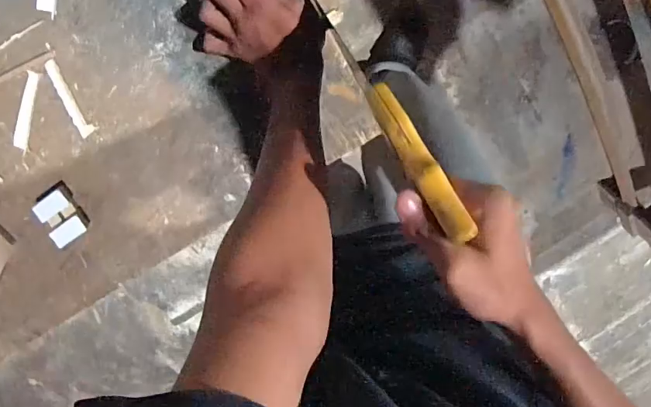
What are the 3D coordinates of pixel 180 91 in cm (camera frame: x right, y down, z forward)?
(-16.7, -12.4, 52.0)

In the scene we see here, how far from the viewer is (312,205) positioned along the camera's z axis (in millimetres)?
356

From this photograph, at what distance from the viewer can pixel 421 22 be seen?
1174mm

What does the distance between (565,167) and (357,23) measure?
80.4 cm

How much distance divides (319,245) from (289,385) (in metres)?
0.111

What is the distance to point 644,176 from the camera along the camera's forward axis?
55.58 inches

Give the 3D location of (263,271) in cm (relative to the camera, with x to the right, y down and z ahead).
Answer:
(-3.9, 4.2, 29.8)

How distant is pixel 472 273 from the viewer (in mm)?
290

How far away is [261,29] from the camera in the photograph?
0.441m

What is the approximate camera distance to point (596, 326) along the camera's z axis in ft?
5.459

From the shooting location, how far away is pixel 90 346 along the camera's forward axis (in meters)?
1.555

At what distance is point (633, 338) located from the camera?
5.753 ft

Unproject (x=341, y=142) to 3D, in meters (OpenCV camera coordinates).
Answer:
(0.018, -0.071, 0.554)

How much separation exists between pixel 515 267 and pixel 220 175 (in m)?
0.383

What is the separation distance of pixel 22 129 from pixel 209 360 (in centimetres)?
45.0

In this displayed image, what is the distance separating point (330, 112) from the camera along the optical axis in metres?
0.537
